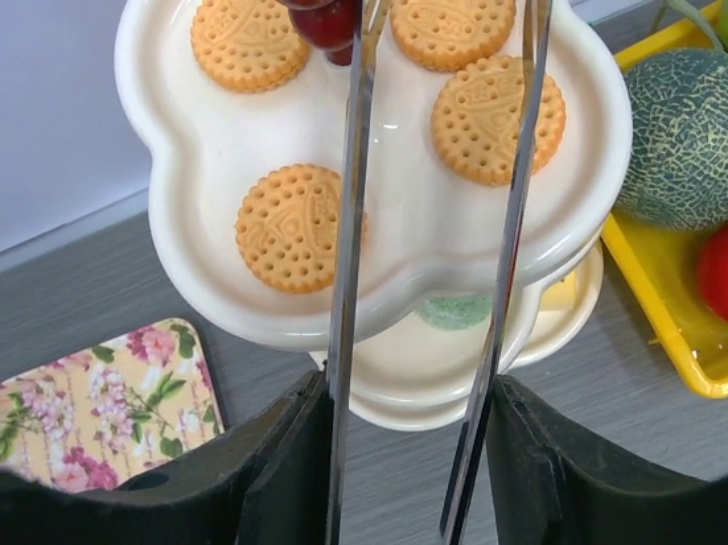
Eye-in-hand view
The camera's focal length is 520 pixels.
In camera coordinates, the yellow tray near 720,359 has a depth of 383 mm.
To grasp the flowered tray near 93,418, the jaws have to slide left.
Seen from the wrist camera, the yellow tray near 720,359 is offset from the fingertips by 225 mm right.
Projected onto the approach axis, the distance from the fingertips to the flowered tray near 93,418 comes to 148 mm.
